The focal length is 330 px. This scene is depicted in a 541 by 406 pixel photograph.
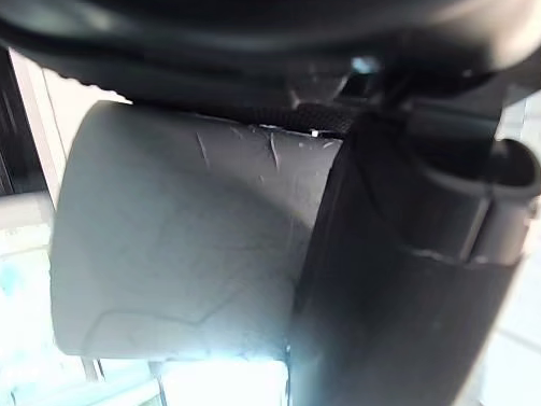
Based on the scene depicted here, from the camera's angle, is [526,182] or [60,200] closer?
[526,182]

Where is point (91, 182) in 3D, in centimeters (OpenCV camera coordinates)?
(-3.7, -0.4, 7.2)

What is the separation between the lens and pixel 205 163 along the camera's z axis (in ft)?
0.25

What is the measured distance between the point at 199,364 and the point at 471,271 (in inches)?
2.39

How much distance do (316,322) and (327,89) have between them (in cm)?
4.6

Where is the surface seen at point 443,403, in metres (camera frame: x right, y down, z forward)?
(0.035, 0.040, 0.063)

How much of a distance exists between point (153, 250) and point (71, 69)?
0.04 meters

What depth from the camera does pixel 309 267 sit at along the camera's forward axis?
0.226ft

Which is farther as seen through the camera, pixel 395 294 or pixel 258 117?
pixel 258 117

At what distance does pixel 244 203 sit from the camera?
0.07 meters

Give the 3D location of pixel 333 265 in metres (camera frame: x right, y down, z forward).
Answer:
(0.012, 0.012, 0.063)

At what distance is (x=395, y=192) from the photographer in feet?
0.17

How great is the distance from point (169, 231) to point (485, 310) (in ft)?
0.21

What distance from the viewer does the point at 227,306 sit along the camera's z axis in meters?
0.07

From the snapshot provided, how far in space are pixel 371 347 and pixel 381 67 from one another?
0.05 meters

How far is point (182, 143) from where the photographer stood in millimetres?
76

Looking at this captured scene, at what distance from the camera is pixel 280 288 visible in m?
0.07

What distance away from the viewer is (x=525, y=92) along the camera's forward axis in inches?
2.00

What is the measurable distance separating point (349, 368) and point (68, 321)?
0.06 metres

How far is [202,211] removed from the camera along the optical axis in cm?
7.3

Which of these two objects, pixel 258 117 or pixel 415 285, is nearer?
pixel 415 285
